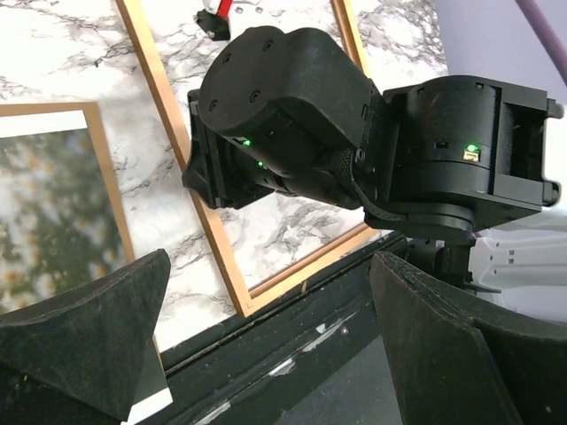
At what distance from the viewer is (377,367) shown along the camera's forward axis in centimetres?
54.6

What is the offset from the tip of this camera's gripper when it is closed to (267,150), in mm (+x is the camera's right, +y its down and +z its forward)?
(-3, -52, 26)

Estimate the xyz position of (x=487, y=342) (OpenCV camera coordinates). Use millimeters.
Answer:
(38, 24, 65)

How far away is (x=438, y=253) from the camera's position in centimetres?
54.8

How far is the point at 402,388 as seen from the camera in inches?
4.35

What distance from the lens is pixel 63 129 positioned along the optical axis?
308mm

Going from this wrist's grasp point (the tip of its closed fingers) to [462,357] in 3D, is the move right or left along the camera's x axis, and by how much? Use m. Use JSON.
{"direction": "right", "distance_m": 0.044}

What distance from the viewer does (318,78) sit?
0.480ft

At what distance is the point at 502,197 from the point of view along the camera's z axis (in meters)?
0.162

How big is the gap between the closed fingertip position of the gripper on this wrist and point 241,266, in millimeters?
273

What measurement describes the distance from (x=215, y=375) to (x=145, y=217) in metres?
0.195

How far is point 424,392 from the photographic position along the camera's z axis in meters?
0.093

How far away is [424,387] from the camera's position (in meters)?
0.093

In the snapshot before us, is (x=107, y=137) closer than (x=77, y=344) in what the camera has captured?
No

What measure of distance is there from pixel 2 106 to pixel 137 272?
277mm

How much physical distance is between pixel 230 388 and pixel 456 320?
381 millimetres

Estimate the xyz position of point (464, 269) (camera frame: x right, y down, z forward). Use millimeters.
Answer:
(245, 73, 473)

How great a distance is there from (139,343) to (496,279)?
0.446 m

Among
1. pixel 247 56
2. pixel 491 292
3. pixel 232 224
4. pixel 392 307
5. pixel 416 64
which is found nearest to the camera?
pixel 392 307

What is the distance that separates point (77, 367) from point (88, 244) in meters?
0.270

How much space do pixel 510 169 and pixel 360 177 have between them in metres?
0.075

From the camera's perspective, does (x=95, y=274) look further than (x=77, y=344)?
Yes

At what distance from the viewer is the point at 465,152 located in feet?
0.546

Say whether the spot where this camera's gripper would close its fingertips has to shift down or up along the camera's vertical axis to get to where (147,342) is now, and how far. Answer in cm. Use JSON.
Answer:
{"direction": "down", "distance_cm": 2.7}

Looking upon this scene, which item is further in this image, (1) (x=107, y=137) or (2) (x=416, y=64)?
(2) (x=416, y=64)

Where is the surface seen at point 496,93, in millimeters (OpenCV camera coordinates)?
(107, -63, 174)

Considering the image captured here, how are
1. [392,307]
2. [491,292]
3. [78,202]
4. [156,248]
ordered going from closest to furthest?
1. [392,307]
2. [78,202]
3. [156,248]
4. [491,292]
